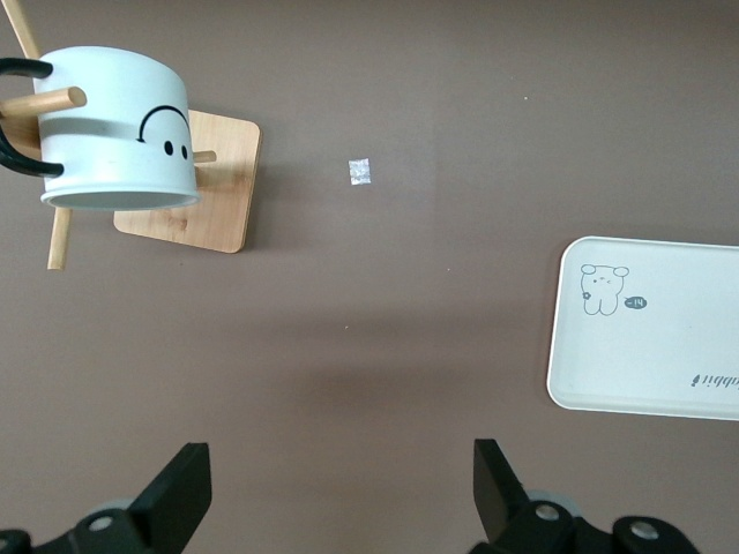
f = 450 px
1. If the gripper pushed the cup sideways away from itself, which way would the cup slide, left or right, from the camera's view?
Left.
2. Suppose a grasp at the current spot misses the cup. Seen from the camera, which side of the empty grasp is the cup on, left or right?
Left.
